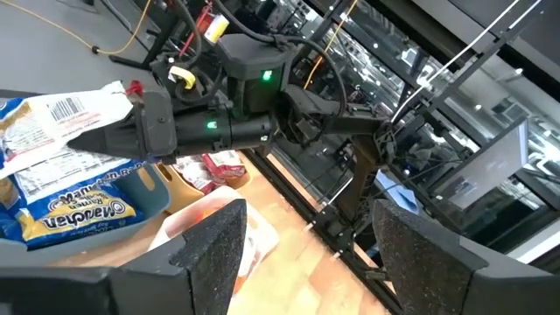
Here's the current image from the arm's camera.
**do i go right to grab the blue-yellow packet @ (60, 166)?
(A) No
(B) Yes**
A

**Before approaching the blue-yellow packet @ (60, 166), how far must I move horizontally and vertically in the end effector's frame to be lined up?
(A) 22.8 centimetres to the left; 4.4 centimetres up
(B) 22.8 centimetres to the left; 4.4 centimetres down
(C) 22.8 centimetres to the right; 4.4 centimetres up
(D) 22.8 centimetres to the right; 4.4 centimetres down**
B

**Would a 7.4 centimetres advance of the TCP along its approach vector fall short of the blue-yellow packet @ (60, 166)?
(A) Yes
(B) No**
A

